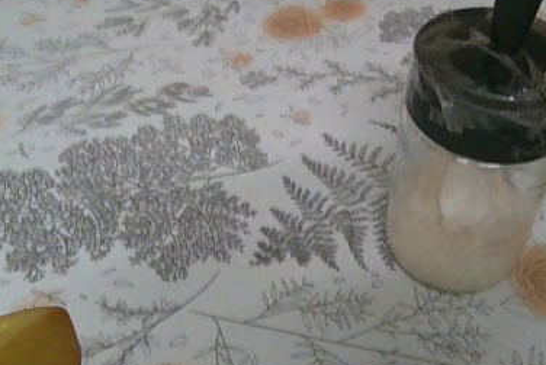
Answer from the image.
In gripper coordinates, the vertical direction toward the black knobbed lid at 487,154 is down.
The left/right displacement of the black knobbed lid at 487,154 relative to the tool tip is 0.045 m to the right.
